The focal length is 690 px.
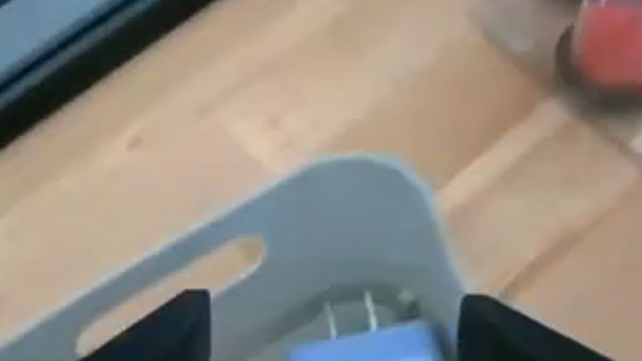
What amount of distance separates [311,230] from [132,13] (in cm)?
16.4

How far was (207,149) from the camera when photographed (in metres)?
0.28

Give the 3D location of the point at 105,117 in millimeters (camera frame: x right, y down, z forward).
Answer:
(-96, -28, 298)

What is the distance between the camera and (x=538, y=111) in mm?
279

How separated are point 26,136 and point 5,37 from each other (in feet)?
4.62

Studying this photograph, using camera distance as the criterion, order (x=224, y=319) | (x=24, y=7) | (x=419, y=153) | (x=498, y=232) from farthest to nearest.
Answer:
1. (x=24, y=7)
2. (x=419, y=153)
3. (x=498, y=232)
4. (x=224, y=319)

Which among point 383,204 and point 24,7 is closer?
point 383,204

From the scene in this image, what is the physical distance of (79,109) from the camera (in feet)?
0.99

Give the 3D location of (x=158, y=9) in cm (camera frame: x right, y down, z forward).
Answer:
(-7.5, -7.8, 31.2)

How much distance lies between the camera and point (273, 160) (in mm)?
278

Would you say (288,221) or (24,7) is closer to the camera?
(288,221)

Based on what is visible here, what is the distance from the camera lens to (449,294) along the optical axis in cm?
19.2

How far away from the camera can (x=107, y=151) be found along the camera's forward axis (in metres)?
0.29

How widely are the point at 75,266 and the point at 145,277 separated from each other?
0.10 meters

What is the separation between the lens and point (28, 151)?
0.959ft

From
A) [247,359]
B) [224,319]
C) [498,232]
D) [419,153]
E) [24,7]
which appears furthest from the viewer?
[24,7]

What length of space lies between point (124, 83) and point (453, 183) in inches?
5.99

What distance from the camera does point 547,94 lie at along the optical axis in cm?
28.2

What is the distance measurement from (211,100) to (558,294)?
6.24 inches

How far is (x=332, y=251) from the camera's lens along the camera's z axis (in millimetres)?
207

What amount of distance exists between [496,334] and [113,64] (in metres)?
0.26

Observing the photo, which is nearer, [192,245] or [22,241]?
[192,245]

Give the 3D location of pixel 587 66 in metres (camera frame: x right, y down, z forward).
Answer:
(0.099, -0.042, 0.266)
